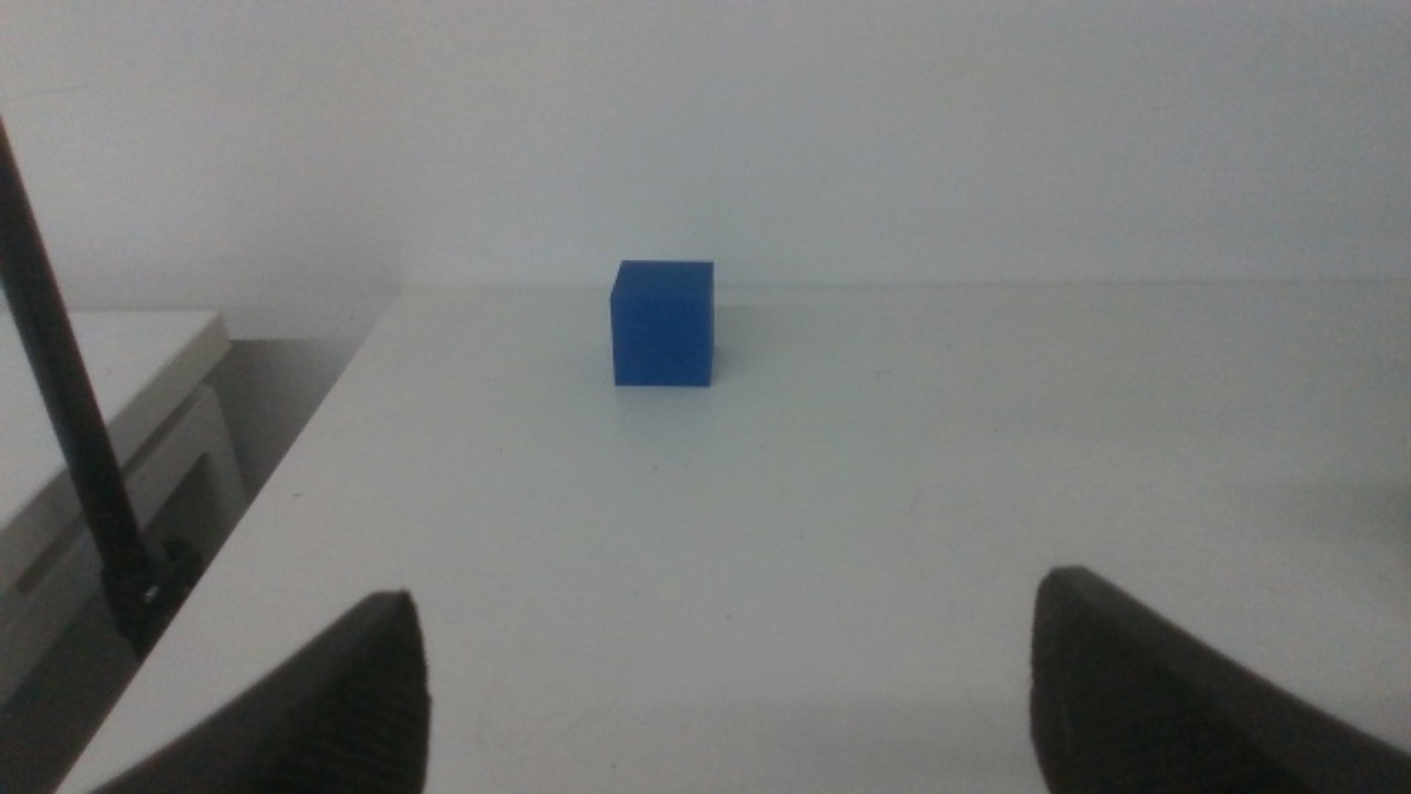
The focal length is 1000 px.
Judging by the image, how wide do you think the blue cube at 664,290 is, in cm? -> Around 5.1 cm.
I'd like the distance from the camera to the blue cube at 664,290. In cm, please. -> Around 51.3 cm.
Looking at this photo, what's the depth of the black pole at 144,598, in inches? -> Around 18.0 in.
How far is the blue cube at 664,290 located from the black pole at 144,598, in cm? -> Around 28.2 cm.
